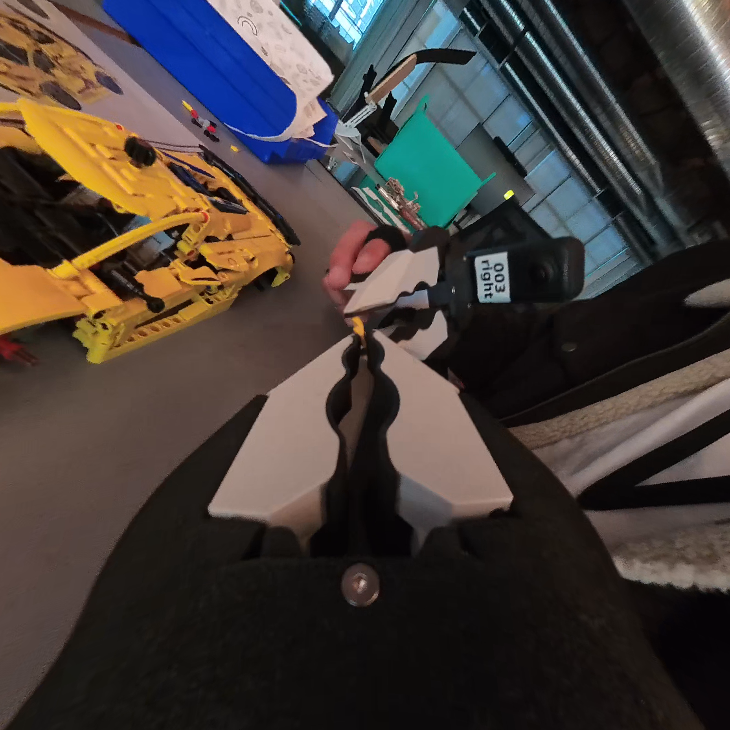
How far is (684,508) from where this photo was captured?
207 millimetres

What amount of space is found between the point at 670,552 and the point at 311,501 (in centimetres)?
18.8

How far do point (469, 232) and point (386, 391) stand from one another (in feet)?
4.835

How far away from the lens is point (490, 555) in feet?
0.188

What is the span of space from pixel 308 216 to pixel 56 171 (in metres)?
0.342

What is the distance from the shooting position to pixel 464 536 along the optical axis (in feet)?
0.198

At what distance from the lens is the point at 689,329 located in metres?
0.282

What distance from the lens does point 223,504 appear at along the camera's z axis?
0.216 ft

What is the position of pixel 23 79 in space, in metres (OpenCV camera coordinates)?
(-0.246, -0.206, 0.230)

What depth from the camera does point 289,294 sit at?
1.045 feet

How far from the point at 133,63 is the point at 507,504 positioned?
60.3cm

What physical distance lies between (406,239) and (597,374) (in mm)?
246

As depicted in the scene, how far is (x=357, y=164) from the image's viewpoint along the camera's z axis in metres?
1.088

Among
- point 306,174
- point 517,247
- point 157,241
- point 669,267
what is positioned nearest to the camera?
point 157,241

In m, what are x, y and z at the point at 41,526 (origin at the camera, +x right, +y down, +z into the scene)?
(-0.117, 0.058, 0.116)

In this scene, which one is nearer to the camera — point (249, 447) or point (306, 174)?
point (249, 447)

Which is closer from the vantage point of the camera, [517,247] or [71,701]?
[71,701]

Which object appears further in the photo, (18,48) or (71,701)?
(18,48)

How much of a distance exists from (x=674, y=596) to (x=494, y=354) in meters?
0.286

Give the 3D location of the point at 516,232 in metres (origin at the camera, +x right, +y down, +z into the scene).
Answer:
(0.605, -0.530, 1.258)

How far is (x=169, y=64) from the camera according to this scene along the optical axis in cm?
43.9

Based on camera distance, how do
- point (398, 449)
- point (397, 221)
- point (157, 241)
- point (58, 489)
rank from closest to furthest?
1. point (398, 449)
2. point (58, 489)
3. point (157, 241)
4. point (397, 221)

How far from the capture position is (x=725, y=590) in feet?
0.456
